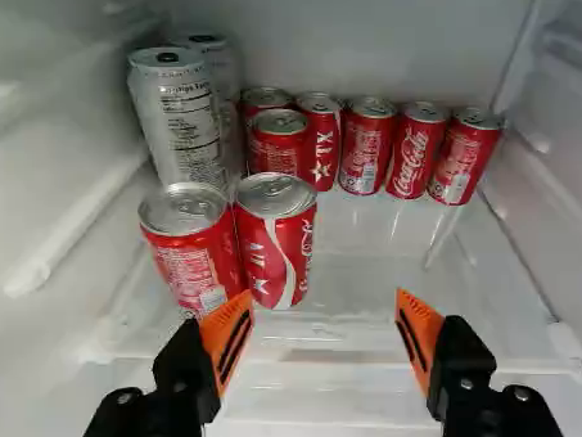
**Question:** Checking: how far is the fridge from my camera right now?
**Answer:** The camera is 25.4 cm from the fridge.

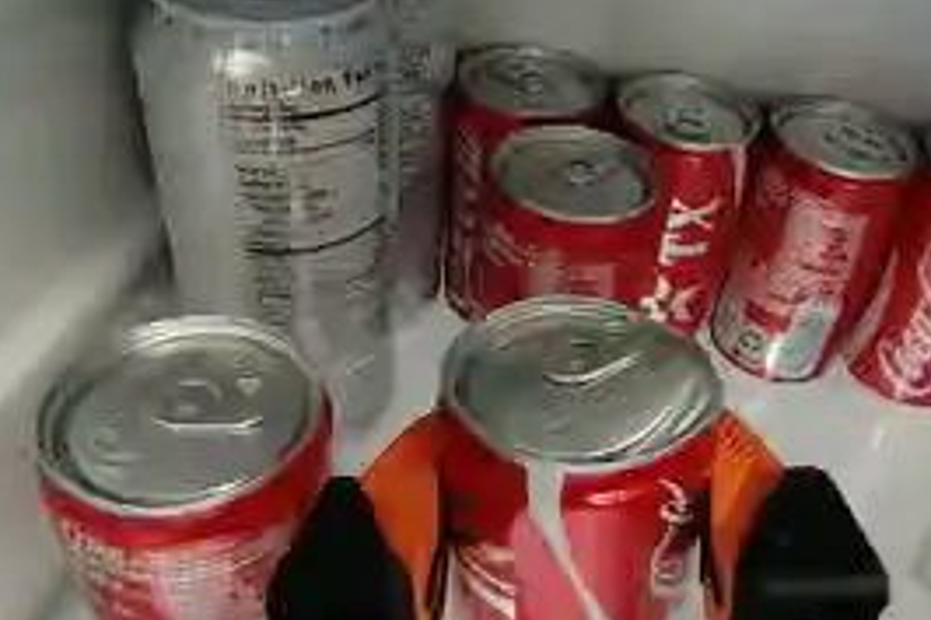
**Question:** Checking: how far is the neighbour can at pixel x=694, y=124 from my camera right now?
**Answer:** The camera is 29.8 cm from the neighbour can at pixel x=694, y=124.

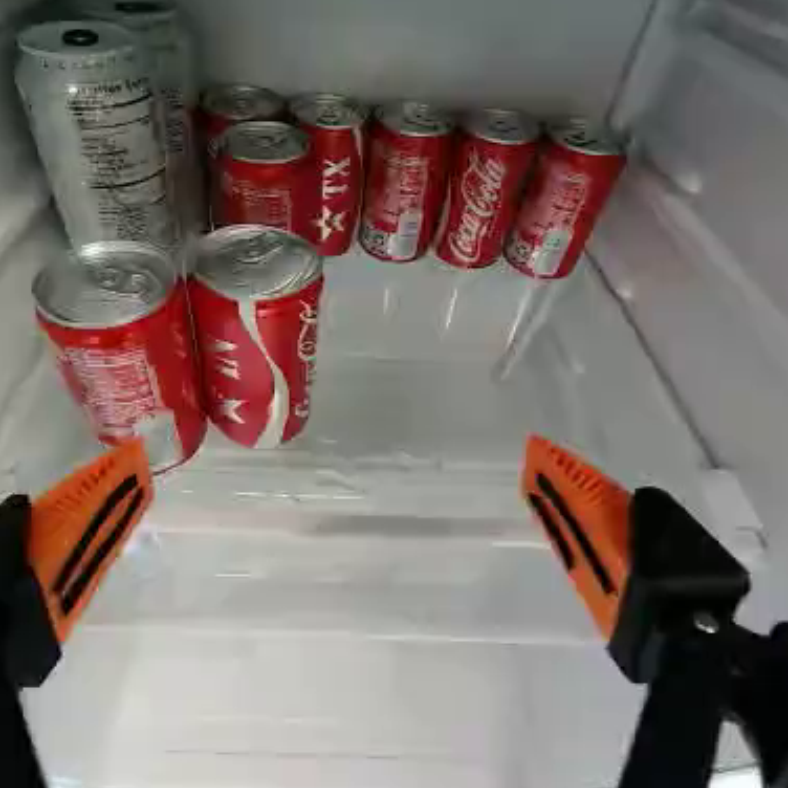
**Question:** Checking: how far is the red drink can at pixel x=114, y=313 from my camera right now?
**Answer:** The camera is 19.3 cm from the red drink can at pixel x=114, y=313.

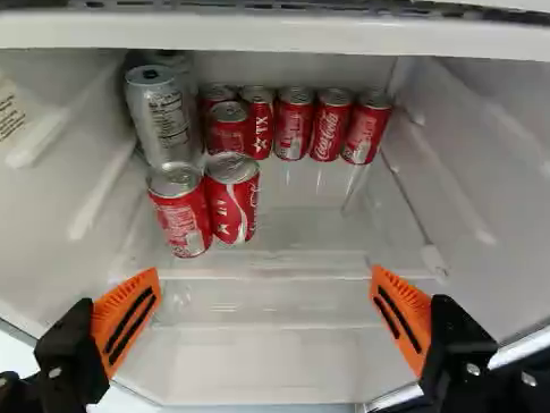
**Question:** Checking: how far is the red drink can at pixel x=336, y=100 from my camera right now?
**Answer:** The camera is 39.2 cm from the red drink can at pixel x=336, y=100.

